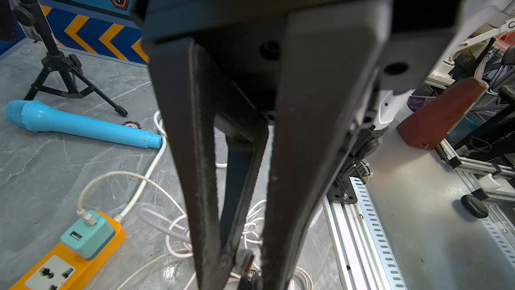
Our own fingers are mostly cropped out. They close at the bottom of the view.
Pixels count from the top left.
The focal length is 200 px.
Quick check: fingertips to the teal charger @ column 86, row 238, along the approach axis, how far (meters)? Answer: about 0.104 m
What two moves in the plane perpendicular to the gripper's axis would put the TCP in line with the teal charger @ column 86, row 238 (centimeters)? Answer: left 18.3 cm, down 7.3 cm
